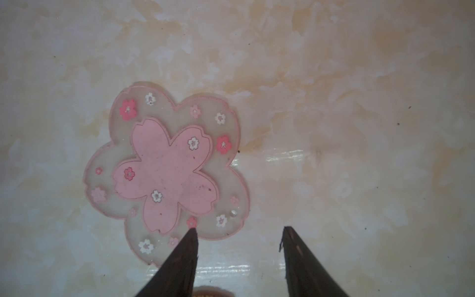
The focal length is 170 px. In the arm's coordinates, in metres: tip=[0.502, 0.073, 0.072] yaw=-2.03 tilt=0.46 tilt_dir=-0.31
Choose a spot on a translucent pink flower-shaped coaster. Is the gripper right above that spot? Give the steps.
Translucent pink flower-shaped coaster: at (162, 181)
Where the gripper would land: (242, 201)
Gap right in the picture ≈ -0.074 m
Gap up in the picture ≈ 0.016 m
Picture right, in the arm's axes = (cos(yaw), sin(yaw)) = (cos(-2.03), sin(-2.03)) = (-0.443, -0.896)
Picture up, in the arm's axes = (-sin(yaw), cos(yaw)) = (0.896, -0.443)
Move = gap right × picture right + gap up × picture up = -0.074 × (-0.443, -0.896) + 0.016 × (0.896, -0.443) = (0.047, 0.059) m
Goal = tip + move = (0.502, 0.073) + (0.047, 0.059) = (0.549, 0.132) m
Distance to move = √(0.047² + 0.059²) = 0.075 m
Lined up (within 0.02 m)? 0.075 ≥ 0.02, so no
